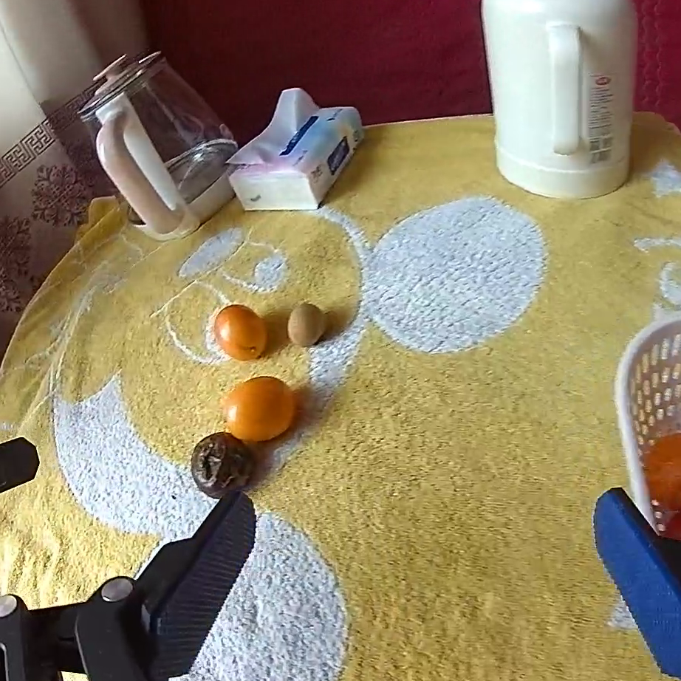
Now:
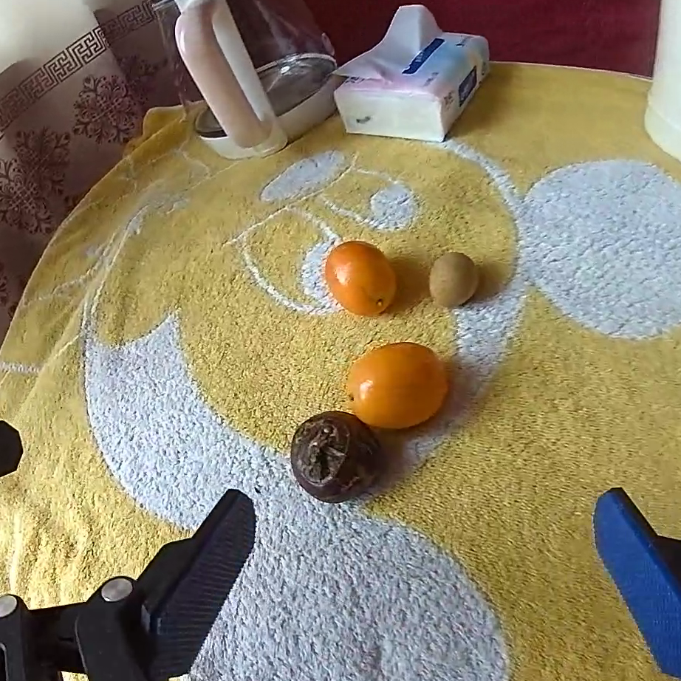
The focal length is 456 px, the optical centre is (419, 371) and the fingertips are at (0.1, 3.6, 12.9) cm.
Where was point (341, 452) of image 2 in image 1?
[218, 459]
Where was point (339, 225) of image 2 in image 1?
[230, 292]
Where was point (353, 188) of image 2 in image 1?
[244, 260]
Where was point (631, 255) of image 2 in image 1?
[455, 283]
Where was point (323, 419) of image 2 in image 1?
[210, 438]
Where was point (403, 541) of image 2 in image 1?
[268, 524]
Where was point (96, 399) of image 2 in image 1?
[63, 445]
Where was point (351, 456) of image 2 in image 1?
[226, 462]
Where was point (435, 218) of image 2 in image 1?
[300, 277]
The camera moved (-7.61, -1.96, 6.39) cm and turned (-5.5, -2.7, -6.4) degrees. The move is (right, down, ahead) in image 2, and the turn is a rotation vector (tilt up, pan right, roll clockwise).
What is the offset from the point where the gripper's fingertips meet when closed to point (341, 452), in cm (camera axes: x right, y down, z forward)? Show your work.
Match in image 1: (218, 459)
Lens distortion: too large to triangulate
Estimated depth ≈ 18.9 cm
Right of the camera = (x − centre x) × depth ÷ focal length = (341 − 419) × 18.9 ÷ 456 = -3.2 cm
Down from the camera = (y − centre y) × depth ÷ focal length = (452 − 371) × 18.9 ÷ 456 = 3.4 cm
Offset = (right, down, depth) − fingertips = (-3.2, 3.4, 18.9) − (0.1, 3.6, 12.9) = (-3.3, -0.2, 6.0) cm
Would the fingertips close on that exact spot? no
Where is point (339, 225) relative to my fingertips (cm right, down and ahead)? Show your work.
Match in image 1: (230, 292)
Lens distortion: too large to triangulate
Estimated depth ≈ 28.2 cm
Right of the camera ≈ -5.2 cm
Down from the camera ≈ -9.5 cm
Offset = (right, down, depth) − fingertips = (-5.2, -9.5, 28.2) − (0.1, 3.6, 12.9) = (-5.3, -13.1, 15.3) cm
Would the fingertips close on that exact spot? no
